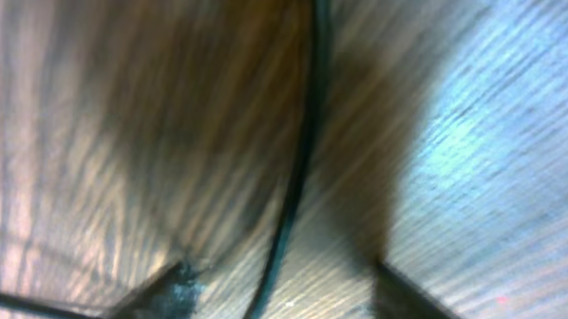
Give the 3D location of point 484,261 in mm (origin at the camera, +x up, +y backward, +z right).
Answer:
(-30, -89, 59)

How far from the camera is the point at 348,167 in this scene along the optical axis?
2.77 inches

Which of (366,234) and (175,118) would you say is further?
(366,234)

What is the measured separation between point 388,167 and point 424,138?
1.0cm

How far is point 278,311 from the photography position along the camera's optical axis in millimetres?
119

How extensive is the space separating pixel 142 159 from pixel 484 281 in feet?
0.35

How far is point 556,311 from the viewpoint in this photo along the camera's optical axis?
0.10m

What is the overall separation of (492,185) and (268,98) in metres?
0.06

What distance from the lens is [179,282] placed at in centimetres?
7.8

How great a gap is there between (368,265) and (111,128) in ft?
0.26

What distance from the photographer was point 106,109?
0.213 feet

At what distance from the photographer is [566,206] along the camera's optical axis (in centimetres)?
7.3

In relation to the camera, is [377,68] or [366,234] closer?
[377,68]

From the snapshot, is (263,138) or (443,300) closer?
(263,138)

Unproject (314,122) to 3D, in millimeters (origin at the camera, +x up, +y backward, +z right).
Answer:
(7, -63, 6)

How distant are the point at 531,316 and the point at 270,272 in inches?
3.76

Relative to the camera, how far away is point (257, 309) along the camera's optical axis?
0.387 ft

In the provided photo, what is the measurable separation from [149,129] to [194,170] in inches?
0.54

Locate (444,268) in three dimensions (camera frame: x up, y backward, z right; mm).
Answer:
(-33, -93, 49)

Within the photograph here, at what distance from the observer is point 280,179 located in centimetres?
7.4

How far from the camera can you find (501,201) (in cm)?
7.4

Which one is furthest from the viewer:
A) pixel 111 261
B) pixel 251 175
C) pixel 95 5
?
pixel 111 261

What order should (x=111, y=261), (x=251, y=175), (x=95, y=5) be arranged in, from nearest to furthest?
1. (x=95, y=5)
2. (x=251, y=175)
3. (x=111, y=261)
